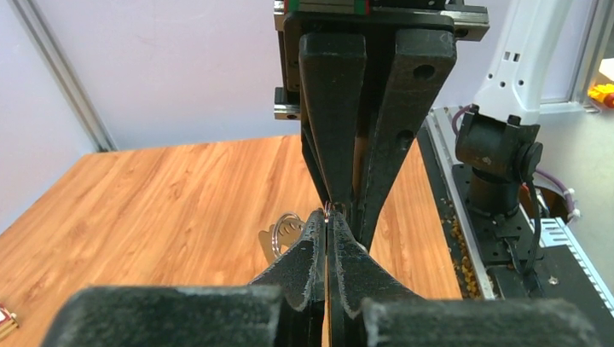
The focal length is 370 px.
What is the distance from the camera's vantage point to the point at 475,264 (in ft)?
1.410

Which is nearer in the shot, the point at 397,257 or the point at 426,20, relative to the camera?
the point at 426,20

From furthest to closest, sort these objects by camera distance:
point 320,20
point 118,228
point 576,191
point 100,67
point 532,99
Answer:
1. point 100,67
2. point 118,228
3. point 576,191
4. point 532,99
5. point 320,20

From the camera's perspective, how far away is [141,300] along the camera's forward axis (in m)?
0.034

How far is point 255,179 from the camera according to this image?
648 millimetres

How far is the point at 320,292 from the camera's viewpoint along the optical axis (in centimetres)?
7.5

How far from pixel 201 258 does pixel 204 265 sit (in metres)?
0.014

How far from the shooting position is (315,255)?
0.322 feet

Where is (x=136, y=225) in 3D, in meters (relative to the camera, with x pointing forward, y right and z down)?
(0.598, -0.267, 0.082)

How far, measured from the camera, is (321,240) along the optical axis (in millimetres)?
110

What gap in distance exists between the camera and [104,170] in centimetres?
76.1

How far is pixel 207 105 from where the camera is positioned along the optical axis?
804mm

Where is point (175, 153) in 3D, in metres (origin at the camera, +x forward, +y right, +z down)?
(0.772, -0.268, -0.042)

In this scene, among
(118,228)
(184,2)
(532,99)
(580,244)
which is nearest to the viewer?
(532,99)

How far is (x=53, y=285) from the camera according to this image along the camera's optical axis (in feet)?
1.708

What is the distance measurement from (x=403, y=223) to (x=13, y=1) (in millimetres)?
782

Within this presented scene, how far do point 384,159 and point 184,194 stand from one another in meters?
0.546

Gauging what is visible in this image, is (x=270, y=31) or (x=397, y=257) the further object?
(x=270, y=31)

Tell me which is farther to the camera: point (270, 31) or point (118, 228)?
point (270, 31)

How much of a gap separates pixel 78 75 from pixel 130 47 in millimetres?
142

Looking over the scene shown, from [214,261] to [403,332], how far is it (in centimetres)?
50.4

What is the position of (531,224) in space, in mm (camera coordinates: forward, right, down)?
(457, 292, 66)

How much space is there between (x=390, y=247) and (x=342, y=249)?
1.281ft
